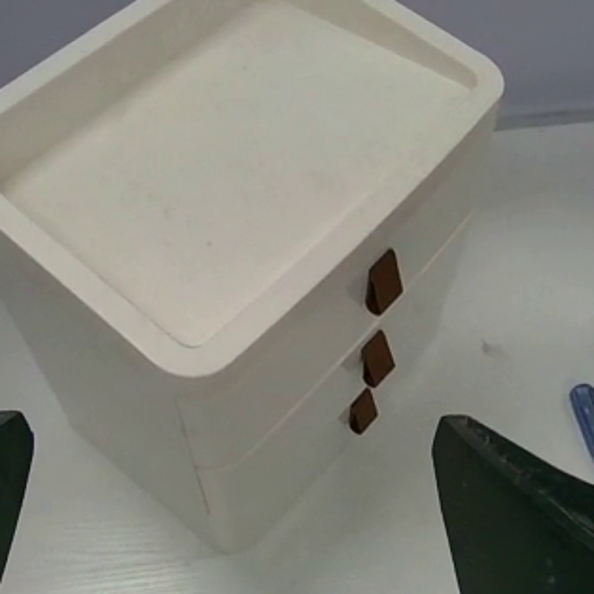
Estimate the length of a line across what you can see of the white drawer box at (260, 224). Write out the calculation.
True size ≈ 23.4 cm
Opposite edges: (64, 48), (375, 327)
Size in the image = √((375 − 64)² + (327 − 48)²) = 418 px
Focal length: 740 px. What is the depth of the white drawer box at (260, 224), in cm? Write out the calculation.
Distance from the camera = focal length × true size / size in the image = 740 × 23.4 / 418 = 41.4 cm
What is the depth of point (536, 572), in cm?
9.7
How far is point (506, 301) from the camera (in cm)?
62.8
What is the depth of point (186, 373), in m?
0.317
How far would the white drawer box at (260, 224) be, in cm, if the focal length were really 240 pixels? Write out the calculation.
Distance from the camera = focal length × true size / size in the image = 240 × 23.4 / 418 = 13.4 cm
